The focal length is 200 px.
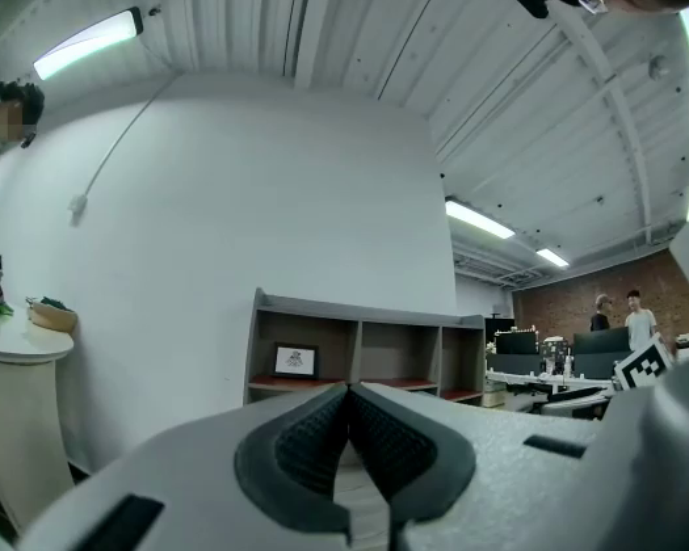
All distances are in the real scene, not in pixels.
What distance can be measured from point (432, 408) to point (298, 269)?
670 mm

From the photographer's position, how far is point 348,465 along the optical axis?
527 mm

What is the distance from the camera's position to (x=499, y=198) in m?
2.020

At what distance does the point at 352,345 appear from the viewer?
0.584 metres

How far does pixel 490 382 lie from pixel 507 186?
2.520 metres

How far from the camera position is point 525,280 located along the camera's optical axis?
407.0 cm

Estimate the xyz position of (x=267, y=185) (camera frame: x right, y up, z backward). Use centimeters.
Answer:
(-31.9, 37.7, -75.9)

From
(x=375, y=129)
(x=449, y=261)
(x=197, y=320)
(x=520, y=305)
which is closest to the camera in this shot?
(x=197, y=320)

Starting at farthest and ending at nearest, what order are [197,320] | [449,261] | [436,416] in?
[449,261], [197,320], [436,416]

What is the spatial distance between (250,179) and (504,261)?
175.76 inches

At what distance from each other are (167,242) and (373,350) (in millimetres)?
875

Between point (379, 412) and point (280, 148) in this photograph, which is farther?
point (280, 148)

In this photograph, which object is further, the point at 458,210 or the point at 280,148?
the point at 458,210

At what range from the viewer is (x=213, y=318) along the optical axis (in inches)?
22.79

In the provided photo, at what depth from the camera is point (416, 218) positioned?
0.937 meters

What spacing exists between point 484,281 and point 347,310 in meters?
4.952

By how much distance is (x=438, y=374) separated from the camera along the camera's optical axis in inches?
23.35

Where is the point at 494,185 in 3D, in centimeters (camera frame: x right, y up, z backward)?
(168.4, 104.0, -184.8)

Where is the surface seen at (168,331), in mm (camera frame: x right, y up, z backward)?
(-598, -181, -522)

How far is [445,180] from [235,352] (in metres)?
2.358

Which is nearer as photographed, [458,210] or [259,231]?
[259,231]

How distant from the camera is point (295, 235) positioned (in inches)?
28.97

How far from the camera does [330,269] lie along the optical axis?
29.03 inches
